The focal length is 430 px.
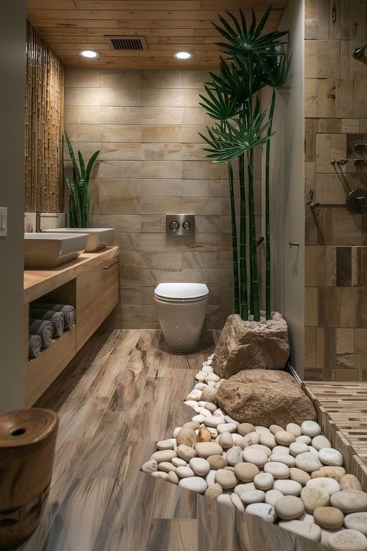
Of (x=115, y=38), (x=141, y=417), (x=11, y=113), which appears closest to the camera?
(x=11, y=113)

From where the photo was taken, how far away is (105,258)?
133 inches

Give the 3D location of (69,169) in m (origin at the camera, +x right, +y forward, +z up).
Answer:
(-1.04, 4.01, 0.96)

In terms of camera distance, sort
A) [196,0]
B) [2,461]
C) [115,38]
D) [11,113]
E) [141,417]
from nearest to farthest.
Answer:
[2,461], [11,113], [141,417], [196,0], [115,38]

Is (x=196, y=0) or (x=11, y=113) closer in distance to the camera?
(x=11, y=113)

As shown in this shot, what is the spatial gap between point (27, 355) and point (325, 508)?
1.27 m

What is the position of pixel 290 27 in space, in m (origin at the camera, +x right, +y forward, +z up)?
(0.67, 2.75, 1.56)

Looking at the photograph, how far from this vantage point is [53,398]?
8.24 feet

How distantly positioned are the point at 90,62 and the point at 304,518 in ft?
12.4

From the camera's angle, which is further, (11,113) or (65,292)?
(65,292)

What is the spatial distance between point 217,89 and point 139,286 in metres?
1.89

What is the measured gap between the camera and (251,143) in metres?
2.65

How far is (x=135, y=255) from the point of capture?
407 centimetres

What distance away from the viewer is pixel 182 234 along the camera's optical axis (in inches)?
158

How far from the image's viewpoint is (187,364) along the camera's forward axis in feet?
10.4

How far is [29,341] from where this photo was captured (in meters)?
1.88

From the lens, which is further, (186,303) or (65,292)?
(186,303)

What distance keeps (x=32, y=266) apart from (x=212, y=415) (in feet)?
4.05

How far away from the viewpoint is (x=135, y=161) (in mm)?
3999

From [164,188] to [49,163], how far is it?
1.01 m

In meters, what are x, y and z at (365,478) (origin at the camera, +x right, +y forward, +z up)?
(0.67, 1.57, -0.75)

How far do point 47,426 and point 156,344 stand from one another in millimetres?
2312

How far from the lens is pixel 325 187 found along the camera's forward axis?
94.7 inches
